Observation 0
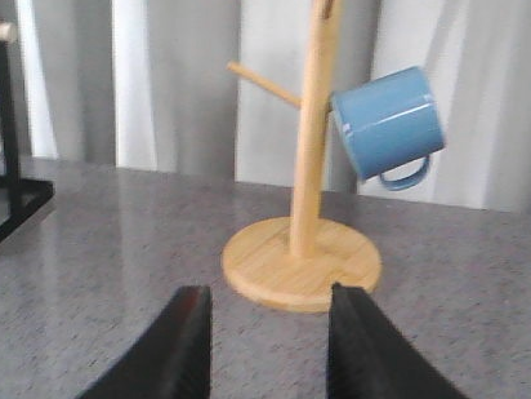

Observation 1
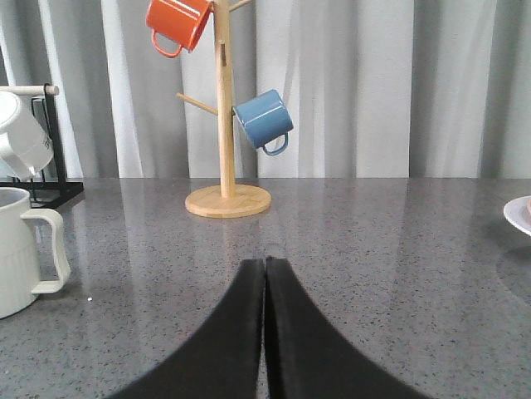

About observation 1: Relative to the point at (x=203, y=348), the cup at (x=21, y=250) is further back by 27.5 centimetres.
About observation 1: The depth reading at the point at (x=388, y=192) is 65.6 centimetres.
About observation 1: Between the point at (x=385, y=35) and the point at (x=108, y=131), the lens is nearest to the point at (x=385, y=35).
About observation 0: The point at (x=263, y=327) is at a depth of 45.2 centimetres.
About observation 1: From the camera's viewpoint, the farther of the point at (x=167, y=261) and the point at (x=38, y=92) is the point at (x=38, y=92).
